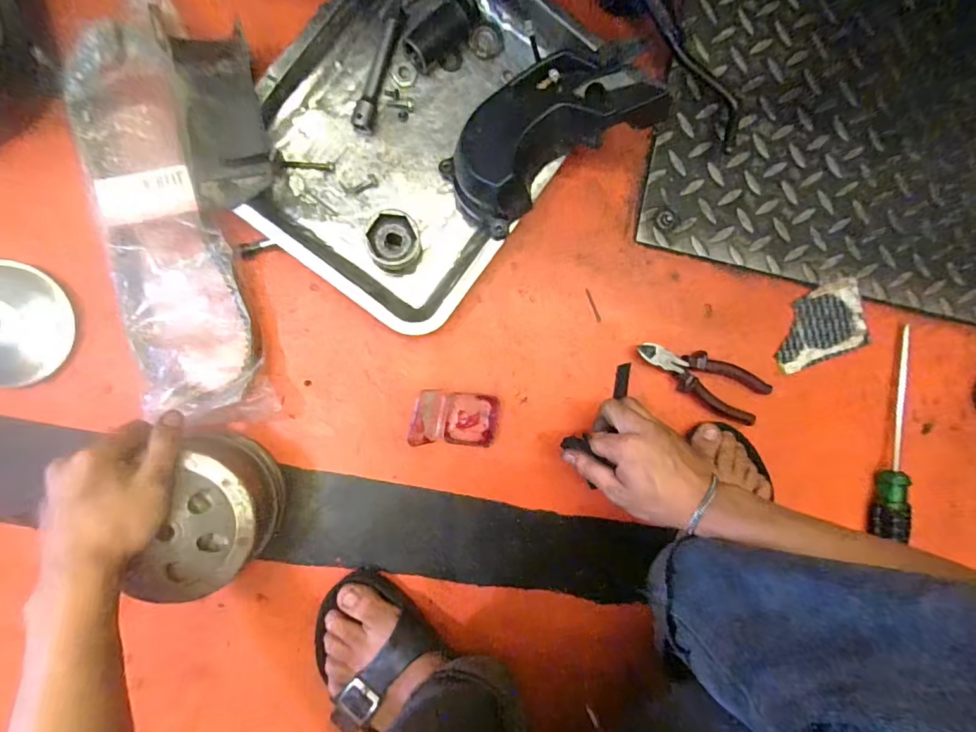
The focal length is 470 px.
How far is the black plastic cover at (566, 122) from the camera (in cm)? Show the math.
Opposite edges: (455, 196), (631, 68)
Actual size across the line of sight ≈ 19.8 cm
Apparent size = sqrt((631 - 455)^2 + (196 - 68)^2) = 218 px
Distance = focal length * actual size / apparent size = 470 * 19.8 / 218 = 42.7 cm
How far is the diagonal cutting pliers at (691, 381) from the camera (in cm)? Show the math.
Opposite edges: (642, 359), (753, 415)
Actual size across the line of sight ≈ 13.5 cm
Apparent size = sqrt((753 - 642)^2 + (415 - 359)^2) = 124 px
Distance = focal length * actual size / apparent size = 470 * 13.5 / 124 = 51.2 cm
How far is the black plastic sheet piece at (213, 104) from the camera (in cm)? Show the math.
Opposite edges: (162, 0), (216, 209)
Actual size across the line of sight ≈ 19.1 cm
Apparent size = sqrt((216 - 162)^2 + (209 - 0)^2) = 216 px
Distance = focal length * actual size / apparent size = 470 * 19.1 / 216 = 41.6 cm
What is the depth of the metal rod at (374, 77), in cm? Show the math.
Opposite edges: (394, 6), (359, 131)
Actual size across the line of sight ≈ 12.7 cm
Apparent size = sqrt((394 - 359)^2 + (131 - 6)^2) = 130 px
Distance = focal length * actual size / apparent size = 470 * 12.7 / 130 = 45.9 cm
